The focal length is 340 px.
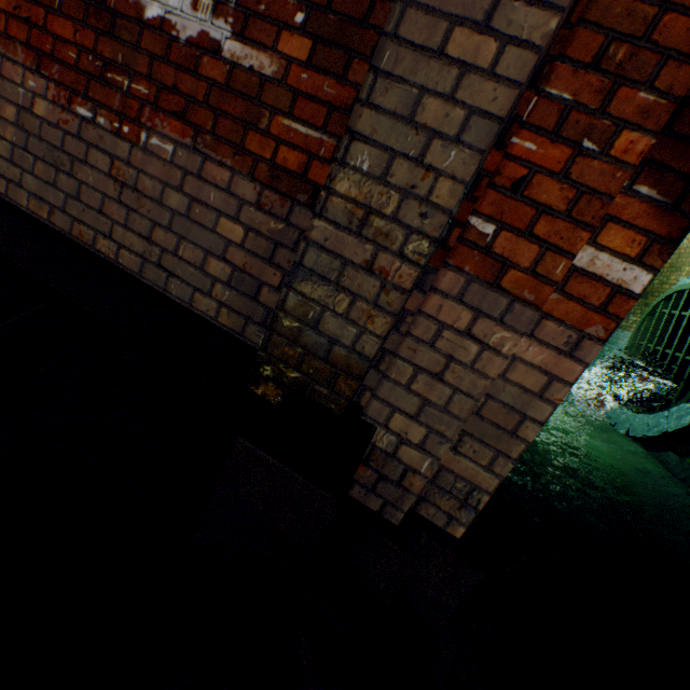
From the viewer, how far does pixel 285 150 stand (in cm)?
139

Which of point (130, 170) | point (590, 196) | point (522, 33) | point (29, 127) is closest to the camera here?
point (522, 33)

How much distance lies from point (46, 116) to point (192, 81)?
33.8 inches

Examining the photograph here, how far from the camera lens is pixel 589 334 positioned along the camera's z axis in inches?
49.4

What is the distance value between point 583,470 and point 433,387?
512cm

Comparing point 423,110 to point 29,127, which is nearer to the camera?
point 423,110

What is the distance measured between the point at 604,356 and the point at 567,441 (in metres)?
4.69

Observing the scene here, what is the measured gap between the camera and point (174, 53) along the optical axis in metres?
1.45

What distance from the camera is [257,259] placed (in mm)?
1512

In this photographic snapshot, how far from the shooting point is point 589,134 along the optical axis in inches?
40.4

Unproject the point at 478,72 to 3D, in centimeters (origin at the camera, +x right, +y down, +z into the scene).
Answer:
(38, -78, 99)

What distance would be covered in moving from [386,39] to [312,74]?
38 cm

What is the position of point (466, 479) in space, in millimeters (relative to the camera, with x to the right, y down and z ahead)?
(520, 576, 1479)

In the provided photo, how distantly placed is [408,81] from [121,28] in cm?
137

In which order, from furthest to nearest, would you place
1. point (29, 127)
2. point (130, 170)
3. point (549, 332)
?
point (29, 127) → point (130, 170) → point (549, 332)

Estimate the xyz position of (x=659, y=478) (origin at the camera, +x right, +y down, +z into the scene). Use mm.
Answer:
(4651, 1970, 5105)

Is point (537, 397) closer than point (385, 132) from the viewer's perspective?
No

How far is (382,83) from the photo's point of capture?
1.07 meters

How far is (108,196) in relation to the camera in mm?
1675

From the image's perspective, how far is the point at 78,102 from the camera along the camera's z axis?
163 cm

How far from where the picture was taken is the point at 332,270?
1231 millimetres

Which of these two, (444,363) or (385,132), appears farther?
(444,363)

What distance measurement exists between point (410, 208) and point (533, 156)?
0.40 meters
